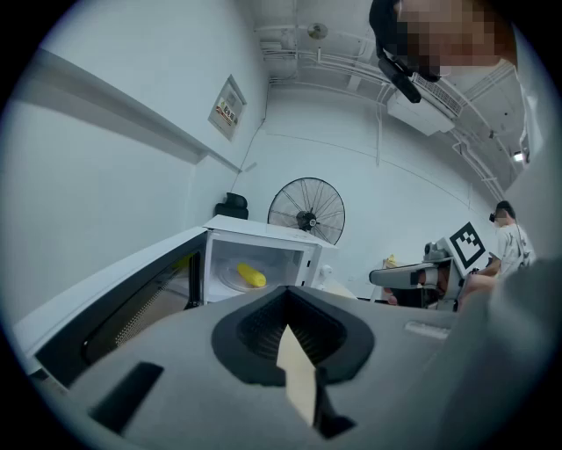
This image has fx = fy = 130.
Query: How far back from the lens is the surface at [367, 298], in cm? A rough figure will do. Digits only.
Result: 169
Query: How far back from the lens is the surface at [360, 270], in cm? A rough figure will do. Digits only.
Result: 168
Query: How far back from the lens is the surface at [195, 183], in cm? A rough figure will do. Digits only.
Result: 106
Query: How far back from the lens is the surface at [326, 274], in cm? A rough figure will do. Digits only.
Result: 41
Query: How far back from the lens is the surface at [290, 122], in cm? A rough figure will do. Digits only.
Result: 163
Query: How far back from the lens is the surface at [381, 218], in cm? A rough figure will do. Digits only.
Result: 160
